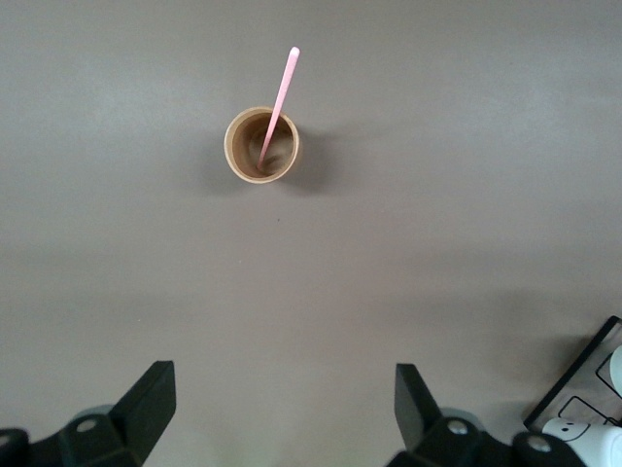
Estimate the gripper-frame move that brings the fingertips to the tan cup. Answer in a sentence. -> Seen from the gripper's frame, the fingertips reach the tan cup by moving 7.0cm left, 14.5cm up and 31.8cm forward.
